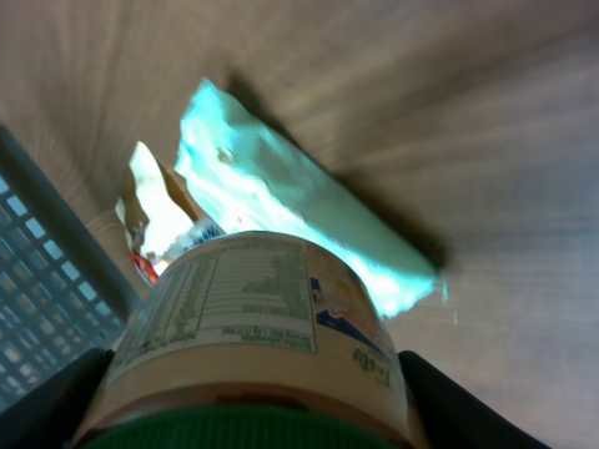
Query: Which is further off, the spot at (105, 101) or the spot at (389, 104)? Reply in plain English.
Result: Of the spot at (105, 101) and the spot at (389, 104), the one with the larger depth is the spot at (105, 101).
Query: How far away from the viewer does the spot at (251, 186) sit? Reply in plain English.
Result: From the viewpoint of this photo, the spot at (251, 186) is 16.6 cm away.
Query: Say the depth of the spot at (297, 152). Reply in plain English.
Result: Along the camera's viewing axis, the spot at (297, 152) is 17.4 cm out.
